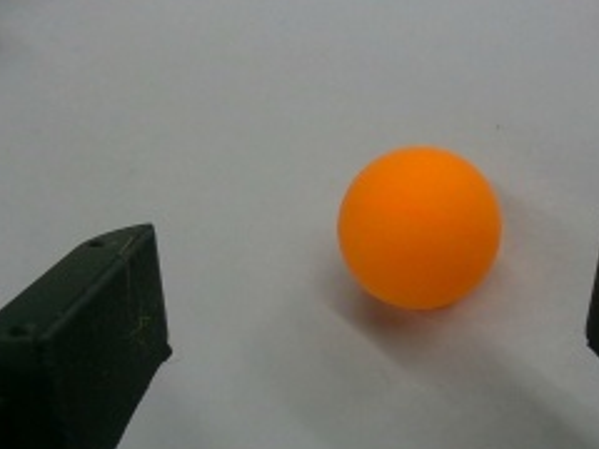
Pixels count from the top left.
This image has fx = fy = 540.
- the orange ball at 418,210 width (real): 38 millimetres
